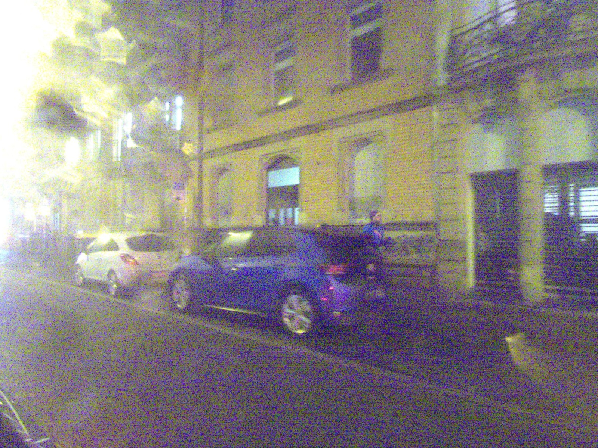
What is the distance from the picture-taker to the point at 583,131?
20.2 ft

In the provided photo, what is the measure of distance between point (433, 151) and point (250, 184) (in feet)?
19.2

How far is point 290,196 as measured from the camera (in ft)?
35.0

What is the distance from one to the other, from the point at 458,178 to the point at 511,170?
954 mm

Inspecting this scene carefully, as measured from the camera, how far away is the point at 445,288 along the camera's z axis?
7.32 meters

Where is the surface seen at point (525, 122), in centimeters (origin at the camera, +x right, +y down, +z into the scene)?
(407, -177, 659)

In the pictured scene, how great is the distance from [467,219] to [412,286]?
1.76 meters

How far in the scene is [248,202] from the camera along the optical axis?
11686 millimetres

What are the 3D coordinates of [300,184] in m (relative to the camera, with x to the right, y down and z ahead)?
(0.05, -1.04, 10.22)

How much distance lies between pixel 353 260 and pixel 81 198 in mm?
21883

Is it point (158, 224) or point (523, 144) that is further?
point (158, 224)

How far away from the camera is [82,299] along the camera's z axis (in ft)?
28.8

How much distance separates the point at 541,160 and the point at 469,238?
1.83 metres

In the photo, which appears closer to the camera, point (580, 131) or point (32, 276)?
point (580, 131)

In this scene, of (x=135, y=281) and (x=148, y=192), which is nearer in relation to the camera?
(x=135, y=281)

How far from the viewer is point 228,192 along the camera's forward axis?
41.9ft

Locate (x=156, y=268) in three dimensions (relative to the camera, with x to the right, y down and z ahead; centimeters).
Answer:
(-326, 98, 863)

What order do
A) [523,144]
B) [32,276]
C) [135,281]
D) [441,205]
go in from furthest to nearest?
[32,276] → [135,281] → [441,205] → [523,144]

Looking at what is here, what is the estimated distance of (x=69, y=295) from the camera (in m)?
9.03

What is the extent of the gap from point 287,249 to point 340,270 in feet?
2.89

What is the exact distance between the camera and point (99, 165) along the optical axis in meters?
18.5

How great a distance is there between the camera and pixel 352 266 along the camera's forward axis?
4670mm

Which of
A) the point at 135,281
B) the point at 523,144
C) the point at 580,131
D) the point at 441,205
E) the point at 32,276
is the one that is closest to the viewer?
the point at 580,131
